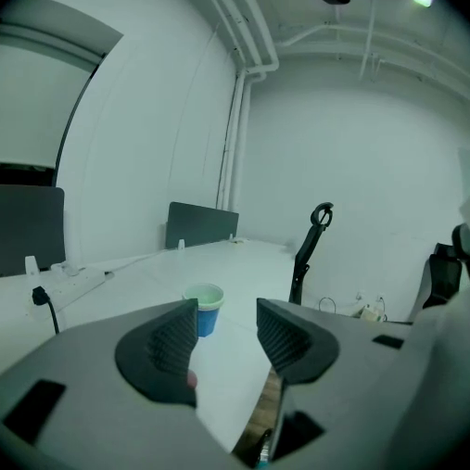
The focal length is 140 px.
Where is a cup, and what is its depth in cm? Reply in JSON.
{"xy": [204, 309], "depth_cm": 20.1}
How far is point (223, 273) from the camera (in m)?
0.52
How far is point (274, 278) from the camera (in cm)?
52.8
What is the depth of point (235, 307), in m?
0.32
